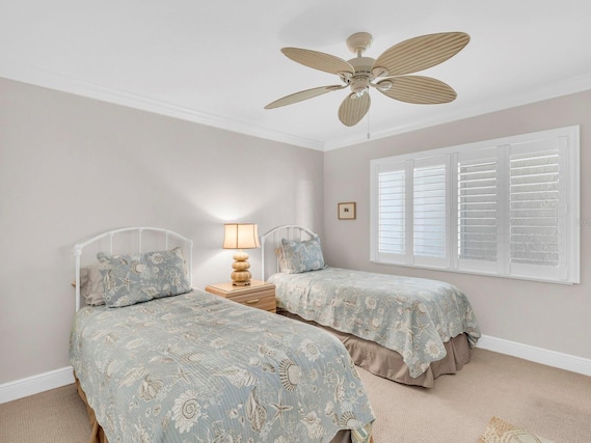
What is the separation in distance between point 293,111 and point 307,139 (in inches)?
46.7

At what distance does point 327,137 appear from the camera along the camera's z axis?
4.67 metres

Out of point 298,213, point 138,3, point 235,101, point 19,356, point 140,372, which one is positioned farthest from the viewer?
point 298,213

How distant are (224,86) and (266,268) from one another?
2.31 m

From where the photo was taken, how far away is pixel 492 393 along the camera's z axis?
2.58 m

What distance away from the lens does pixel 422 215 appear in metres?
3.91

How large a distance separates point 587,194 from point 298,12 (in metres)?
2.88

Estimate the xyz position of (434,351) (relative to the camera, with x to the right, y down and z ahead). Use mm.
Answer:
(1090, 1019, 2560)

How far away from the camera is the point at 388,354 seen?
109 inches

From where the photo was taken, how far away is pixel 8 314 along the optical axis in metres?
2.37

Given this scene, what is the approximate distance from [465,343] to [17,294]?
393cm

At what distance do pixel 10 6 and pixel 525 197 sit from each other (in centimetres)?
418

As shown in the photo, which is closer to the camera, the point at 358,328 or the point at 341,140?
the point at 358,328

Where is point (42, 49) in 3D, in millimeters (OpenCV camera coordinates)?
(-1782, -1212, 2183)

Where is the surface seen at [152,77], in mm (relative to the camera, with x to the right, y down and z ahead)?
(-1203, -1211, 2639)

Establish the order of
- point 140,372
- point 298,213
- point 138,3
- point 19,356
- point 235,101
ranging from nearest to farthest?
point 140,372 < point 138,3 < point 19,356 < point 235,101 < point 298,213

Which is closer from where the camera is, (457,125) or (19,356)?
(19,356)

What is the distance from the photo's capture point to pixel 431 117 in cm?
379

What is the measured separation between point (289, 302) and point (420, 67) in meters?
2.63

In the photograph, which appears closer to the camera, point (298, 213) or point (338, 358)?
point (338, 358)

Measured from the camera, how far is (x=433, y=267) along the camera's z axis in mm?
3819

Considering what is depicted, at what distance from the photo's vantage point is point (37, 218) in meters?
2.49

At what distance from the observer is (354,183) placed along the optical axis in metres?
4.63
